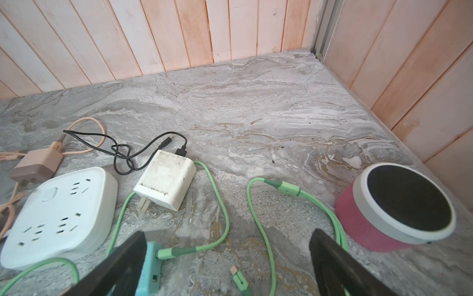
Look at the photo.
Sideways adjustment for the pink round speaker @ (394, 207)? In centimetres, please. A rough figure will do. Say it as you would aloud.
right fourteen centimetres
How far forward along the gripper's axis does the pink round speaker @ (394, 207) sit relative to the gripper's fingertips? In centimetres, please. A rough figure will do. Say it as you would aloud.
three centimetres
